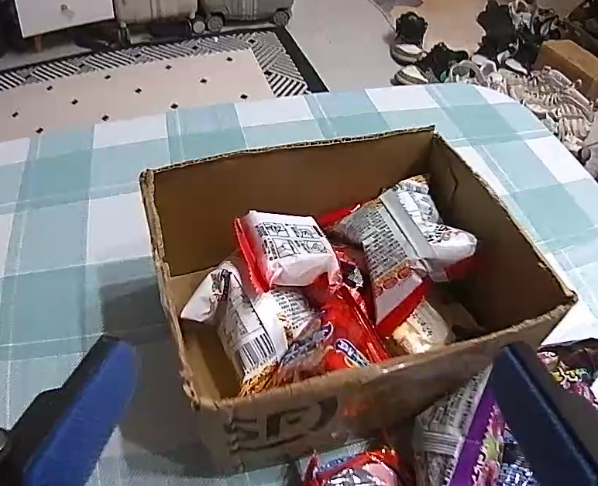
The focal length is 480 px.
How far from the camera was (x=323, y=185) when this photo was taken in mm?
316

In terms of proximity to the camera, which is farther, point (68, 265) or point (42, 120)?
point (42, 120)

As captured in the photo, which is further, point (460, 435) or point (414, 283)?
point (414, 283)

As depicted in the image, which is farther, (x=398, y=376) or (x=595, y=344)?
(x=595, y=344)

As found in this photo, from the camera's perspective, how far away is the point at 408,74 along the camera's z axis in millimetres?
1340

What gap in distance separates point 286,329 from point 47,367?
0.172 meters

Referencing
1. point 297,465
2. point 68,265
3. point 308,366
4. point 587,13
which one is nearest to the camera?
point 308,366

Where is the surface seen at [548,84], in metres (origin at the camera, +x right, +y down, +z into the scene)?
(0.768, -0.479, 1.262)

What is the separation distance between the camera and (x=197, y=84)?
1.314 meters

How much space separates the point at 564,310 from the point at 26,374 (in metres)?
0.337

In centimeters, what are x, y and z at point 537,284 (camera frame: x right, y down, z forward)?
(13.3, 2.5, 24.2)

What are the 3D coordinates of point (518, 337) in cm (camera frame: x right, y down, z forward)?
(10.8, 4.8, 21.6)

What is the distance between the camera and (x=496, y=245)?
27.4 centimetres

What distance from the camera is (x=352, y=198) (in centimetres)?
33.4

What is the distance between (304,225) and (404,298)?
0.252ft

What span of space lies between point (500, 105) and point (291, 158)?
1.197 ft

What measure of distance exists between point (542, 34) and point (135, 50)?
1.490 metres

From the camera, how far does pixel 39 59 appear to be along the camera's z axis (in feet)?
4.623

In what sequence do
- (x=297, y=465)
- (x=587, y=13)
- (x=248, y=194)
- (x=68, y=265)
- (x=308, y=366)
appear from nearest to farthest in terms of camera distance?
(x=308, y=366)
(x=297, y=465)
(x=248, y=194)
(x=68, y=265)
(x=587, y=13)

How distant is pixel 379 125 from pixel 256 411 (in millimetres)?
365

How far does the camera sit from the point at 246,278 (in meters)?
0.271

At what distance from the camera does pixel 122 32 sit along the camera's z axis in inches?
57.03

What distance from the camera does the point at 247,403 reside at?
0.593 ft
